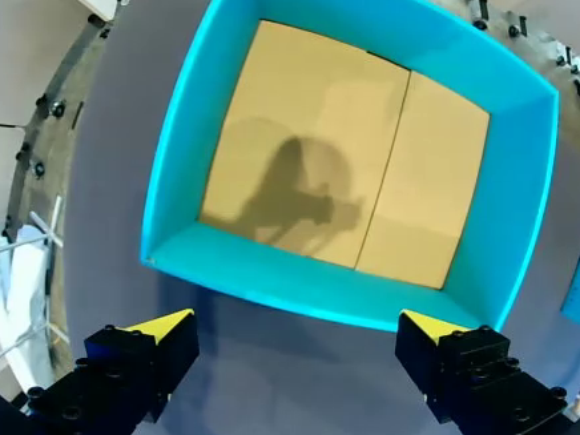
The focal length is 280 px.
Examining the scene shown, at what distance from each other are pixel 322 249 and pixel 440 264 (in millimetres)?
177

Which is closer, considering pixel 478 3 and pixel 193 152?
pixel 193 152

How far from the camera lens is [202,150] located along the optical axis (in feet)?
0.944

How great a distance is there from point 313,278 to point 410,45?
0.285 meters

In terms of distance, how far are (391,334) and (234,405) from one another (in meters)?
0.293

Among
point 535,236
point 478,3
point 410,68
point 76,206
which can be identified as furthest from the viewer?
point 478,3

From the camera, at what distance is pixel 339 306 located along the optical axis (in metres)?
0.238

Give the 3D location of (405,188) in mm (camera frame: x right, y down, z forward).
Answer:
(149, -37, 343)

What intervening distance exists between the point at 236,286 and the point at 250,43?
0.958 ft

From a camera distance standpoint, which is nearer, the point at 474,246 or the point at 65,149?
the point at 474,246

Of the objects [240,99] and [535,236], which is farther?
[240,99]

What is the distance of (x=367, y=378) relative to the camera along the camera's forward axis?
396 millimetres

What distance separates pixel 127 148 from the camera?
0.334 m

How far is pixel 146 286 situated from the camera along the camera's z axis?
0.368 m

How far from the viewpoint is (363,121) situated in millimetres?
328

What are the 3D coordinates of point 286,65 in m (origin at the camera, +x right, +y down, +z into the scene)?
(-0.005, -0.188, 0.314)

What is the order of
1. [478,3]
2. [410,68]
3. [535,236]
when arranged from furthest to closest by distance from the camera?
[478,3]
[410,68]
[535,236]

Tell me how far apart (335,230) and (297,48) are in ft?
0.784

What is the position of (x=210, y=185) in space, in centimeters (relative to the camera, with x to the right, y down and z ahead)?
(-9.9, -3.9, 34.1)

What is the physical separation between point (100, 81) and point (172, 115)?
0.847ft

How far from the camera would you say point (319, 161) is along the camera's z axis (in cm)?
33.7

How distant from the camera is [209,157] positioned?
321 millimetres

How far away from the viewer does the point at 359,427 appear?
0.419 metres
